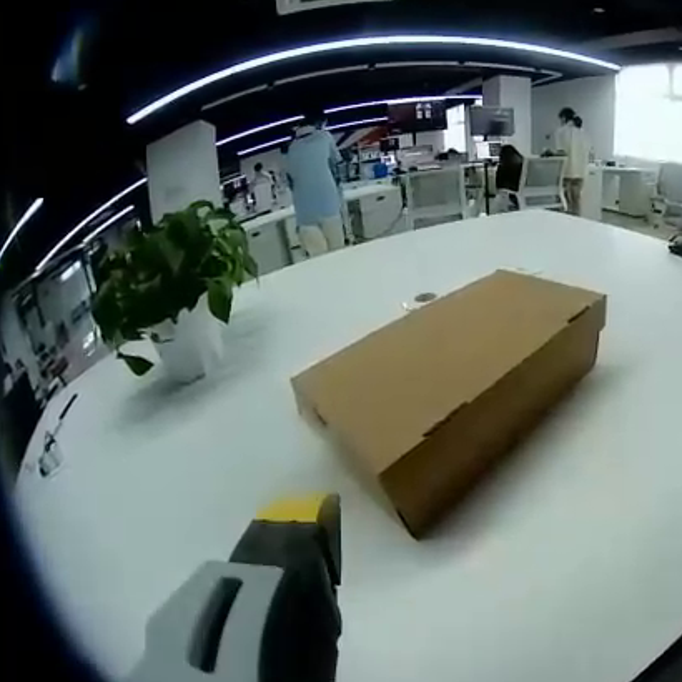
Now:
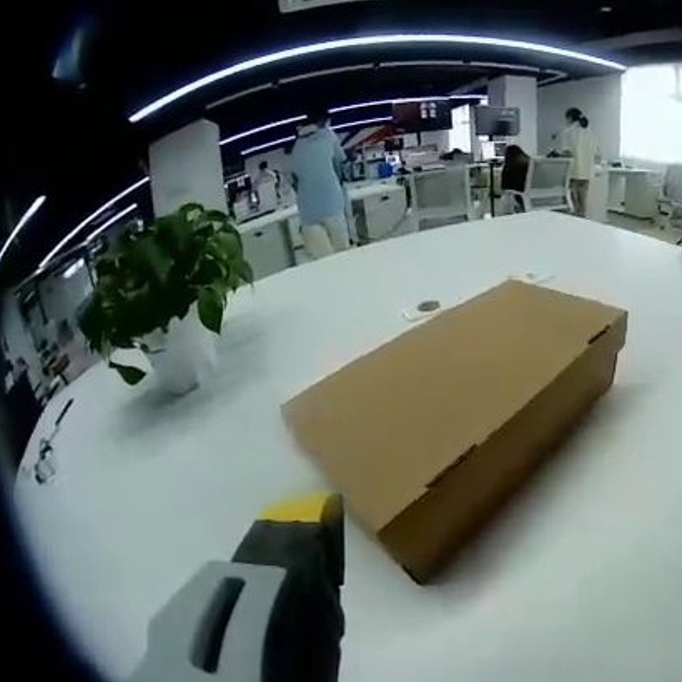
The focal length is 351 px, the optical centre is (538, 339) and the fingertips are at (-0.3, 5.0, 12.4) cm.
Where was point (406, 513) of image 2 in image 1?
[406, 458]
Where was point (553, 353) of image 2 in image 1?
[536, 330]
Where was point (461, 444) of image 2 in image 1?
[455, 402]
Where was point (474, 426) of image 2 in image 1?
[466, 388]
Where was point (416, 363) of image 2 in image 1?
[413, 340]
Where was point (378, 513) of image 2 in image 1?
[379, 457]
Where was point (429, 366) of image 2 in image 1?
[425, 342]
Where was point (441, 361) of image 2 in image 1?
[435, 338]
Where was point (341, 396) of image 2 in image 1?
[345, 369]
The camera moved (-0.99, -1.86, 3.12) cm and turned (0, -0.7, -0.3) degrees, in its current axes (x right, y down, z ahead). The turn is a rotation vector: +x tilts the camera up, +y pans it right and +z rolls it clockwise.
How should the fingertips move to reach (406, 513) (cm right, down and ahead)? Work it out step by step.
Same point in image 1: (406, 458)
Lens distortion: too large to triangulate
Depth ≈ 16.1 cm
Right of the camera ≈ -7.0 cm
Down from the camera ≈ 9.3 cm
From the fingertips = (right, down, depth) - fingertips = (-7.0, 9.3, 16.1) - (-0.3, 5.0, 12.4) = (-6.7, 4.3, 3.7) cm
If I closed now, would that point be between the fingertips? no
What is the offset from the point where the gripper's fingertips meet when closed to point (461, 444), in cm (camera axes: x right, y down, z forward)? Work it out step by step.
Same point in image 1: (455, 402)
Lens distortion: small
Corrected for the turn = (455, 402) rotated by (0, 0.7, 0.3) degrees = (459, 401)
Parallax in y = 401 - 444 = -43 px
Pixels from centre = 401 - 339 = 62 px
Depth = (focal length * move down - pixels from centre * move ahead) / parallax = (351 * (-1.86) - 62 * 3.12) / (-43) = (-652.86 - 193.44) / (-43) = -846.3 / (-43) = 19.7 cm
Right of the camera ≈ -4.5 cm
Down from the camera ≈ 6.2 cm
From the fingertips = (right, down, depth) - fingertips = (-4.5, 6.2, 19.7) - (-0.3, 5.0, 12.4) = (-4.2, 1.2, 7.3) cm
If I closed now, would that point be between the fingertips? no
